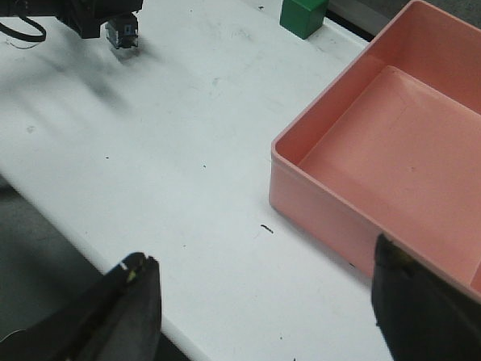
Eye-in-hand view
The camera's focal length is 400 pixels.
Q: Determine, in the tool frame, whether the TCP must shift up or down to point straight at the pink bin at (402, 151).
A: down
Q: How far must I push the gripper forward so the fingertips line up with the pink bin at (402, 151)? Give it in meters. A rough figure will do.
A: 0.38 meters
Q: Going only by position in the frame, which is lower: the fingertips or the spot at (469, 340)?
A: the spot at (469, 340)
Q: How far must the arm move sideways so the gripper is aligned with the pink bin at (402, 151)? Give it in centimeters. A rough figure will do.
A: 18 centimeters to the right
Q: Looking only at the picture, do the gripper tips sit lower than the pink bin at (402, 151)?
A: yes
